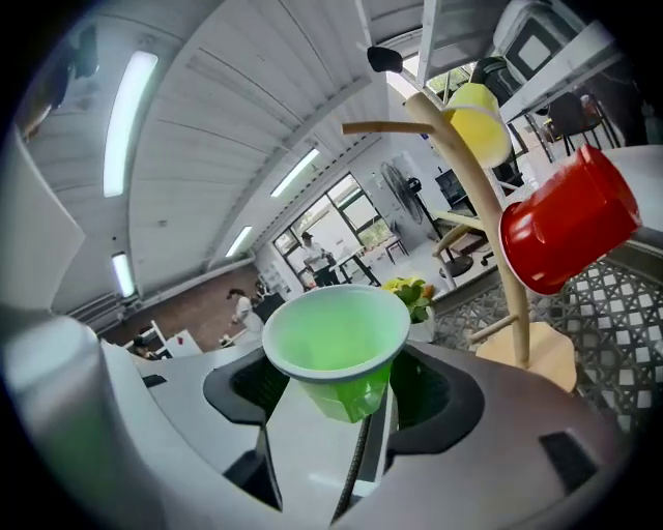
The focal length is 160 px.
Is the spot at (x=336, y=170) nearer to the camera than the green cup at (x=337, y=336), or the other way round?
The green cup at (x=337, y=336)
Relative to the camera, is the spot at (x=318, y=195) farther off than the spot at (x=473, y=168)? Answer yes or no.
Yes
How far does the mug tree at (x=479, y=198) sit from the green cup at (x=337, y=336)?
0.15 m
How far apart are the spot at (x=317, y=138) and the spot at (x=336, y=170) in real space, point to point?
1.26 m
